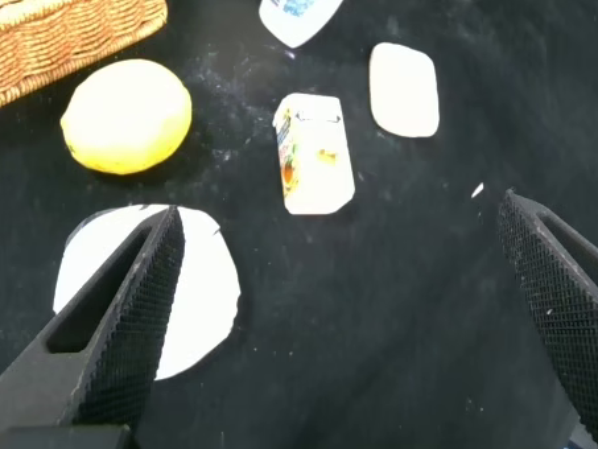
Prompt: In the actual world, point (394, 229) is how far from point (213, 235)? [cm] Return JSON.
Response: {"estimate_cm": 15.0}

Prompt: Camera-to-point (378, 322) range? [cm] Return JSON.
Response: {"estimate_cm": 31.7}

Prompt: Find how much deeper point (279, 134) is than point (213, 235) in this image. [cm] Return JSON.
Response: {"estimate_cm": 5.2}

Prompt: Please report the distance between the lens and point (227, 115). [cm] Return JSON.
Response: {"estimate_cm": 33.1}

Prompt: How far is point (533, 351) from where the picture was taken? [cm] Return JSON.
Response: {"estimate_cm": 35.6}

